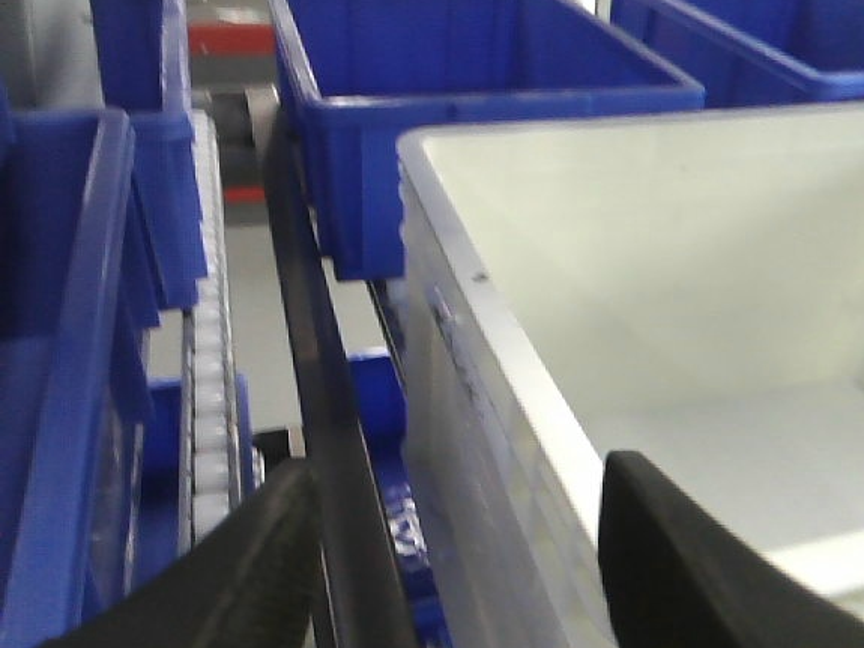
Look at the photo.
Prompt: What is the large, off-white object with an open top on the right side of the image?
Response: An empty plastic bin

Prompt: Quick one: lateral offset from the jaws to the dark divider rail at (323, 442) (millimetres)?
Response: left: 83 millimetres

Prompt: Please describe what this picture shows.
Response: The picture shows a close view of an empty off-white bin beside several blue bins, with a dark rail and a strip of rollers running between them and two dark, blurred gripper fingers at the bottom edge.

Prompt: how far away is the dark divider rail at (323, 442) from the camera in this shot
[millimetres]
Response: approx. 479 millimetres

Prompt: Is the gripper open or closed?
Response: The gripper is open.

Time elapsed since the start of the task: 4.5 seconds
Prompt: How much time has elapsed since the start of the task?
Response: The elapsed time is 4.5 seconds.

